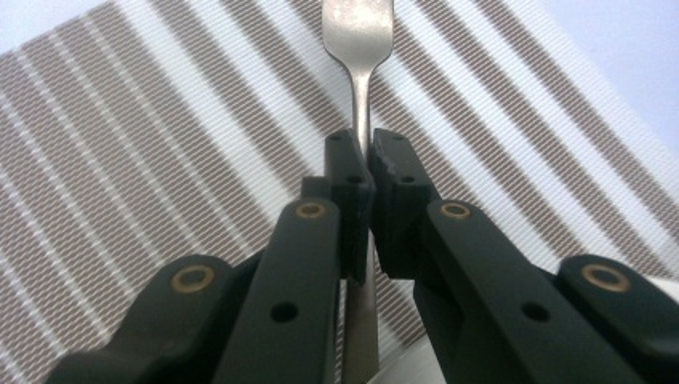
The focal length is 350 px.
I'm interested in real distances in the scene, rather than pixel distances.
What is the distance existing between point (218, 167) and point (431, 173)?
79 millimetres

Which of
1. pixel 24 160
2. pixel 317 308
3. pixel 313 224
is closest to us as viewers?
pixel 317 308

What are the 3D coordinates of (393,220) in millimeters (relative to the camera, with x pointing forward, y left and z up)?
(84, -13, -7)

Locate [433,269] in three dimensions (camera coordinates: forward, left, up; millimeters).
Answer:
(77, -21, -17)

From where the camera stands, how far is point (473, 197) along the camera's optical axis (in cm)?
13.3

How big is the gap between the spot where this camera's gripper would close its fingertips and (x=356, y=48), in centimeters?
4.3

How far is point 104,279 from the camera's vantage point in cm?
11.4

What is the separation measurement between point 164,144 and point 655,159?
19.8 centimetres

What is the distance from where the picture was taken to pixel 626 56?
15.4 cm

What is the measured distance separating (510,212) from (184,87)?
133mm

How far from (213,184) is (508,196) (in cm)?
11.1

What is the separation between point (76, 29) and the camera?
130 mm

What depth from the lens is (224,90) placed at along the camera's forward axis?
13.1 centimetres

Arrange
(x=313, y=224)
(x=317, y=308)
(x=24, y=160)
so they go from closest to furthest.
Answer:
(x=317, y=308), (x=313, y=224), (x=24, y=160)

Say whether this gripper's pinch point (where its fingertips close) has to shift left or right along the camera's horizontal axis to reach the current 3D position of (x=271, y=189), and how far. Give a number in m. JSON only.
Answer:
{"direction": "left", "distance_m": 0.029}

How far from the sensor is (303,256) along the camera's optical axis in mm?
65

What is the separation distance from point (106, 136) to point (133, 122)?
10mm

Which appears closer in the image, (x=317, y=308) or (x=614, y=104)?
(x=317, y=308)

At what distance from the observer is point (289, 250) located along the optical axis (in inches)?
2.63

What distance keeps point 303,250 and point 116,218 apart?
87 mm

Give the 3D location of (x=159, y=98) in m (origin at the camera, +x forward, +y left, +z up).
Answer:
(0.128, 0.067, 0.035)

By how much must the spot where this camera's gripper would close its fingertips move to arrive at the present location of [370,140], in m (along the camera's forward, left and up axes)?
(0.004, -0.005, 0.012)

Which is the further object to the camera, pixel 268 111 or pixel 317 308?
pixel 268 111

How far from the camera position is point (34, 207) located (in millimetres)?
116

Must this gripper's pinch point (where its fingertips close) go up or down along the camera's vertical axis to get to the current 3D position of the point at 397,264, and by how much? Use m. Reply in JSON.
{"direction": "down", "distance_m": 0.023}

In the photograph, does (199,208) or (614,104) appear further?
(614,104)

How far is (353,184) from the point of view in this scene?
8.4cm
